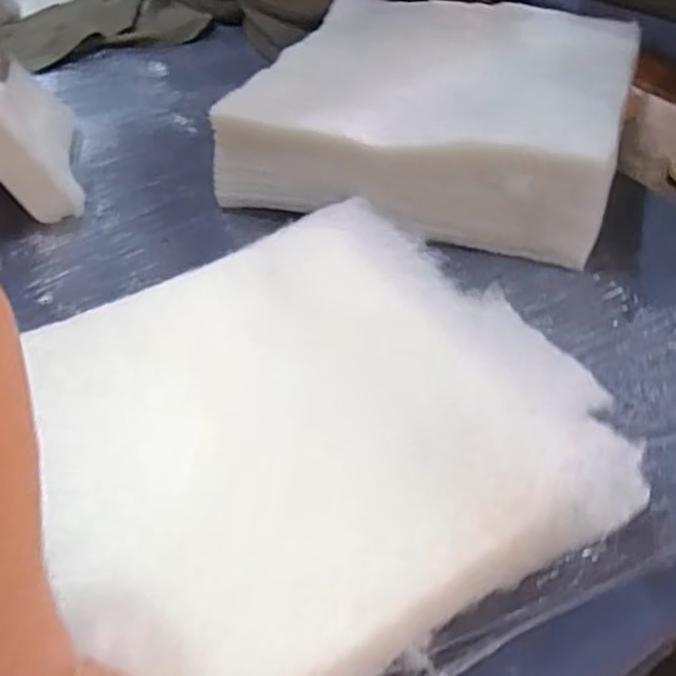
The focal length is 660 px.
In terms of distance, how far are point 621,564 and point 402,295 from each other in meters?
0.329

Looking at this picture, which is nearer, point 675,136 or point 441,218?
point 441,218

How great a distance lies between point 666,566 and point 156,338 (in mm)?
522

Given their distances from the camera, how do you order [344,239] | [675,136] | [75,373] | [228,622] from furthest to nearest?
[675,136]
[344,239]
[75,373]
[228,622]

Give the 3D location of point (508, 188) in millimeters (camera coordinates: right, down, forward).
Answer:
(219, -194, 813)

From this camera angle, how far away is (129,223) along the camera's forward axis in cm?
101.2

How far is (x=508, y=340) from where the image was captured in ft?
2.337

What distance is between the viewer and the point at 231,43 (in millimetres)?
1558

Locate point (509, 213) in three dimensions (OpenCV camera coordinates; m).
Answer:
(0.224, -0.167, 0.831)

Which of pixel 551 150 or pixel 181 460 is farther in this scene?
pixel 551 150

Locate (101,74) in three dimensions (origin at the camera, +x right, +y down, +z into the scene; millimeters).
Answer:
(-527, -600, 1446)

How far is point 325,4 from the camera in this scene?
124.2cm

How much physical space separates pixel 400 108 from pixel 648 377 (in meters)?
0.494

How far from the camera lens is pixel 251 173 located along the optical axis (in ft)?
3.104

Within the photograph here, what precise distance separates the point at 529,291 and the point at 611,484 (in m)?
0.315

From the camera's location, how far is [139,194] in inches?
42.39

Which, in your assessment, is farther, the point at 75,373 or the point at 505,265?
the point at 505,265

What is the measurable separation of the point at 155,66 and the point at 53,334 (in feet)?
3.113

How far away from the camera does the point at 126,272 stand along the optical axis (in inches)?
36.89

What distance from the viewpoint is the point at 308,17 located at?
1243 millimetres

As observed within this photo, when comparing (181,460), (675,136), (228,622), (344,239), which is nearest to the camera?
(228,622)

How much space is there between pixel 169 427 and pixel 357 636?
0.834 ft

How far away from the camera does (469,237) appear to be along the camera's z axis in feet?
2.850
